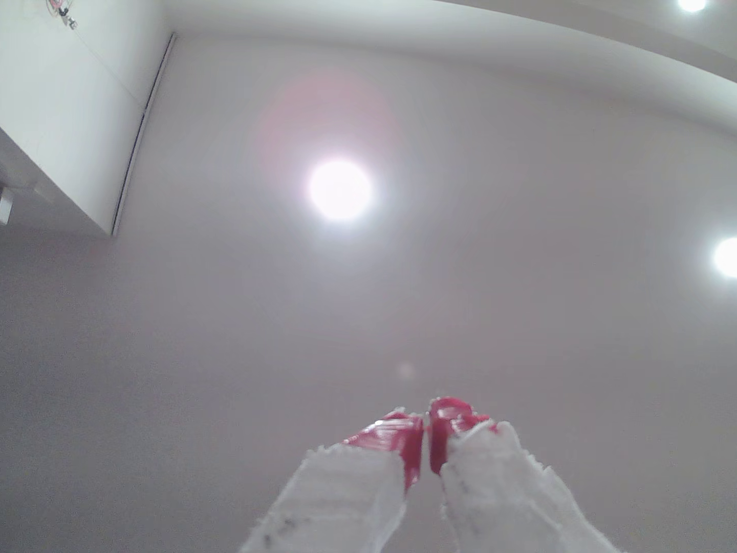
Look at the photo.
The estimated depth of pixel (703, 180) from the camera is 1.69 meters.
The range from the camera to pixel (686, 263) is 1.60 meters.
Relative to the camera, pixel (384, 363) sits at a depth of 1.47 meters.
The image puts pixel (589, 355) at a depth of 1.51 meters.
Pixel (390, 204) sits 1.58 meters from the camera.
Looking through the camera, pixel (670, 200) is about 1.66 meters away.
